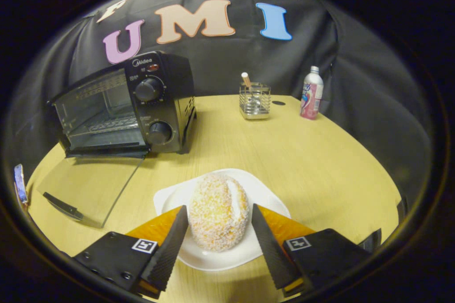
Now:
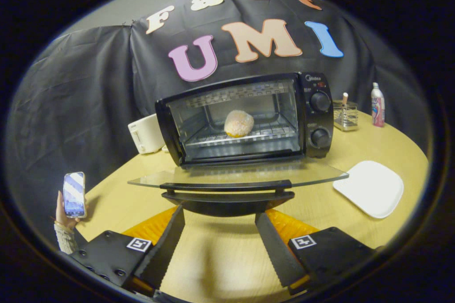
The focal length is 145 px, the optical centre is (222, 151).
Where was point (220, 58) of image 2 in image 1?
[145, 40]
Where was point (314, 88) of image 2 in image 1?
[142, 73]
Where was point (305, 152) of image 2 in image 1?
[151, 148]
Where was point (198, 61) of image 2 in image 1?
[125, 44]
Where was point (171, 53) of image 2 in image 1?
[105, 39]
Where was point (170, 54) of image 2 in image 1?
[104, 40]
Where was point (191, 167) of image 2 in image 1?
[75, 158]
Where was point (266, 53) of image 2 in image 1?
[191, 33]
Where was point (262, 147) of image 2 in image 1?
[118, 140]
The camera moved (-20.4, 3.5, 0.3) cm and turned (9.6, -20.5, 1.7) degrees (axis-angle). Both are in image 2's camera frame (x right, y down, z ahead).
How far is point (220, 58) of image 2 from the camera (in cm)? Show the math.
In image 1: (145, 40)
Lens distortion: too large to triangulate
Estimated depth ≈ 60.9 cm
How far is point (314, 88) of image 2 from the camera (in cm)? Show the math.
In image 1: (142, 73)
Lens distortion: too large to triangulate
Estimated depth ≈ 18.6 cm
